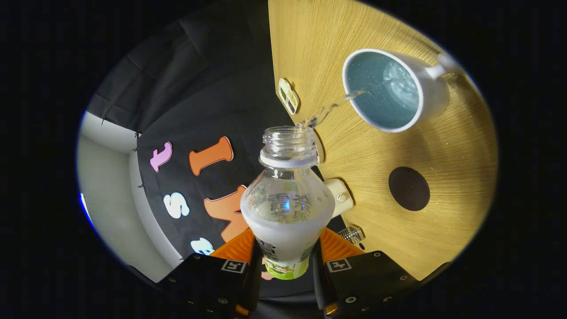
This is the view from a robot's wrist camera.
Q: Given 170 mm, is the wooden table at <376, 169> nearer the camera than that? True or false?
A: False
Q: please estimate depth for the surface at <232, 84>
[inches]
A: 34.2
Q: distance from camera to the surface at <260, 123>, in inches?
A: 32.3
